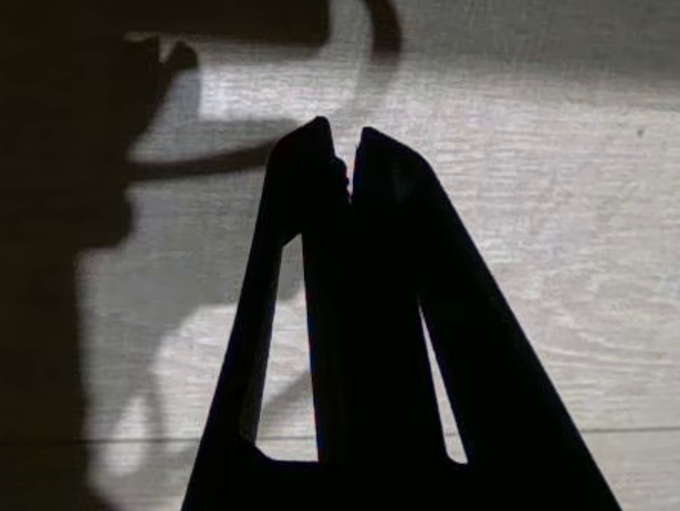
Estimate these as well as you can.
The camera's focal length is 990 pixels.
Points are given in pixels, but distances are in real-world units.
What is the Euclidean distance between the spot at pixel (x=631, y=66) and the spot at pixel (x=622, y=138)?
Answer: Approximately 2.2 cm
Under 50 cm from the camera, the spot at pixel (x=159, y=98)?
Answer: Yes
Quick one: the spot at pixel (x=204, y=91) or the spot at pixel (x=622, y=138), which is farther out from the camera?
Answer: The spot at pixel (x=622, y=138)
